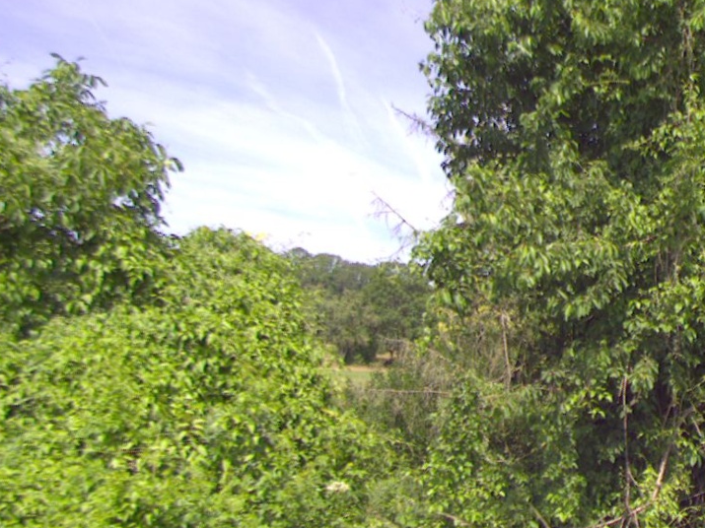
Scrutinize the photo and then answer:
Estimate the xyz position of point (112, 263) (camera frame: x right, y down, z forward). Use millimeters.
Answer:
(-1762, 23, 8127)

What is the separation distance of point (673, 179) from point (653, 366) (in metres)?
1.37

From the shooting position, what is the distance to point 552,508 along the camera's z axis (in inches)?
299

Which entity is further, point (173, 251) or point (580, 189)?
point (173, 251)

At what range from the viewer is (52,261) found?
27.6 ft

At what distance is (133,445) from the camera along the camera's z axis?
7201 millimetres

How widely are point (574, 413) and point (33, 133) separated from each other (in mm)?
5063

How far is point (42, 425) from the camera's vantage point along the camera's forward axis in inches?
292

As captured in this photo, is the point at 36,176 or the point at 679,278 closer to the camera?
the point at 679,278

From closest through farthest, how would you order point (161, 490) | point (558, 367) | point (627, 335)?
point (161, 490)
point (558, 367)
point (627, 335)

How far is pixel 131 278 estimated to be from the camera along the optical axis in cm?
826

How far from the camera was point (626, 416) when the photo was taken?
8.07 m

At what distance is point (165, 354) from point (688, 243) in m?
4.05

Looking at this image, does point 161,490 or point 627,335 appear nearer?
point 161,490

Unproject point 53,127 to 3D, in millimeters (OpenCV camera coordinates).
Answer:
(-2436, -1078, 9281)

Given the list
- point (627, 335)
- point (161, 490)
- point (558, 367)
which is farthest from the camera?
point (627, 335)

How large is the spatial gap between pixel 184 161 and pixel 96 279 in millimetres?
1166

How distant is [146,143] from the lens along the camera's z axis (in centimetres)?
842

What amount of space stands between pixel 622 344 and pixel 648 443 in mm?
1061

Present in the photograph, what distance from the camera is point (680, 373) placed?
8.12m

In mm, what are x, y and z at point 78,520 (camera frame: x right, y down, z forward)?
(-1679, 1563, 6545)

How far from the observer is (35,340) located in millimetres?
8091

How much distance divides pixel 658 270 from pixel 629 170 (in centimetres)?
105
